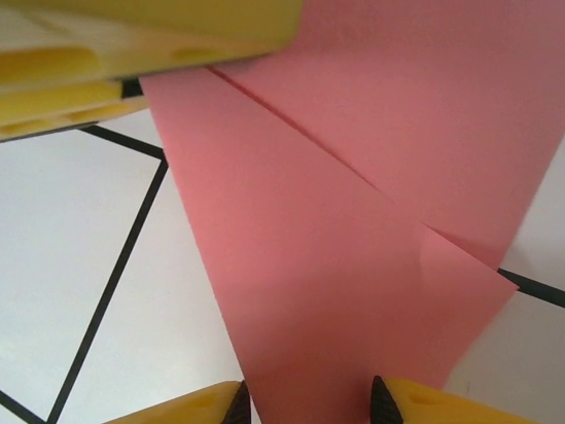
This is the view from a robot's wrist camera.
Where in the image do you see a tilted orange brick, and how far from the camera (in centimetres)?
I can't answer that: there isn't a tilted orange brick in the photo.
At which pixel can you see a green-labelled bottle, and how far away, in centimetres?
I can't see the green-labelled bottle here.
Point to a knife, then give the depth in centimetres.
I can't see the knife here.
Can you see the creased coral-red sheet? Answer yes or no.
Yes
